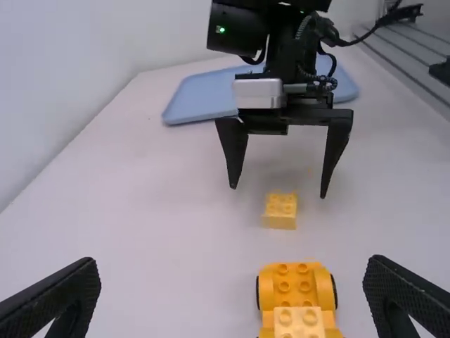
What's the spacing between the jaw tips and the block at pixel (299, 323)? 0.12 metres
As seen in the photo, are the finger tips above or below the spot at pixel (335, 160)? below
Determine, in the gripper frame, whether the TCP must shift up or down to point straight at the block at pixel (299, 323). down
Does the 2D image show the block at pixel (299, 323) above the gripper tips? no
